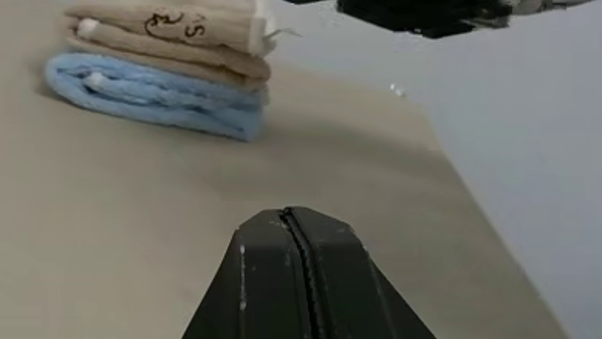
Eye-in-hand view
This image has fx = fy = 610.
The blue cloth — how long is it?
Options: 7.9 centimeters | 4.1 centimeters | 15.2 centimeters | 29.1 centimeters
=> 15.2 centimeters
Set the gripper width for the blue cloth: how wide is it?
Options: 3.6 centimeters | 1.6 centimeters | 1.1 centimeters | 2.4 centimeters
=> 3.6 centimeters
Camera-to-towel at (200, 14) range?
Options: 15.2 centimeters | 40.8 centimeters | 24.9 centimeters
=> 40.8 centimeters
Tell me the distance from the camera to the blue cloth.
Options: 80.1 centimeters | 40.4 centimeters | 10.2 centimeters | 20.3 centimeters
=> 40.4 centimeters
